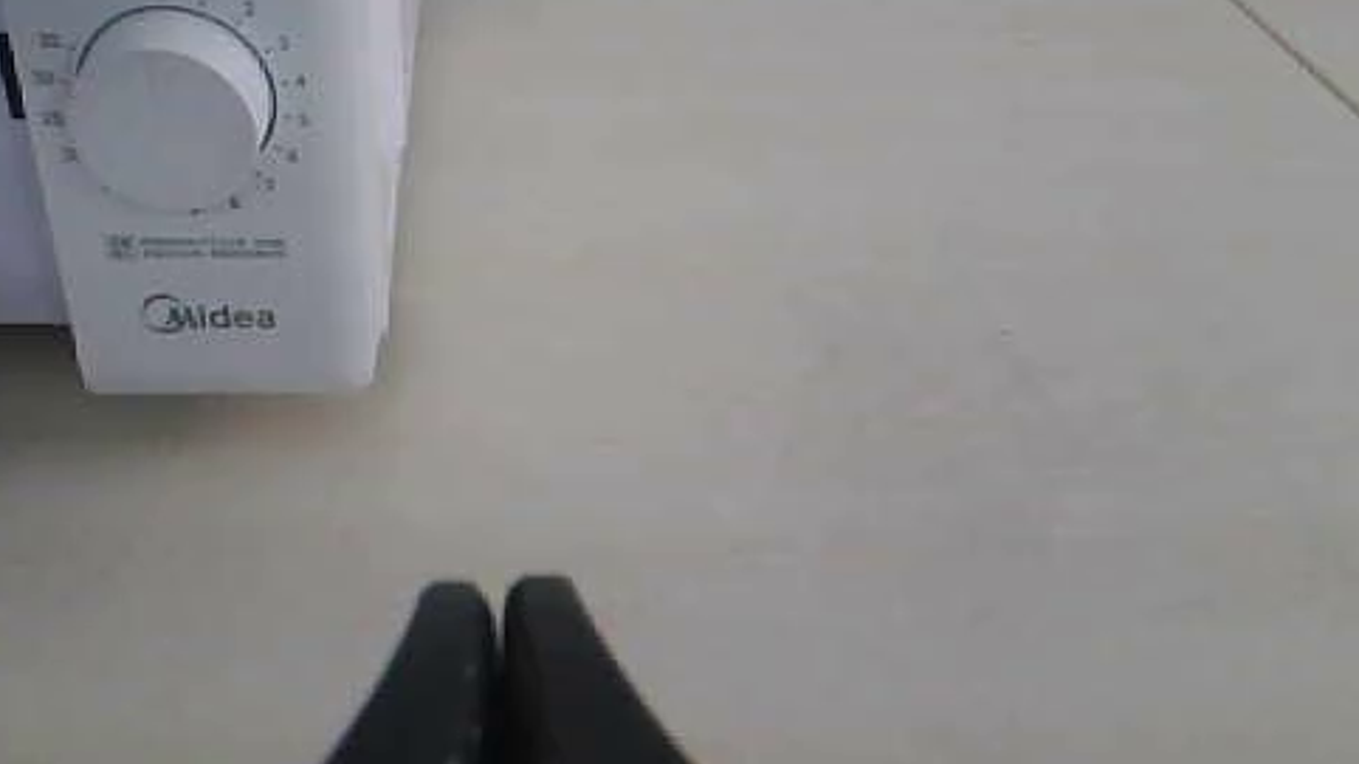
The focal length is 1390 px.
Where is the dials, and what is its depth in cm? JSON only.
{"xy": [170, 111], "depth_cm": 31.9}
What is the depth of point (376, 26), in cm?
35.3
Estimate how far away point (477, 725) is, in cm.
9.3
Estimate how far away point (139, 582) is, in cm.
35.4
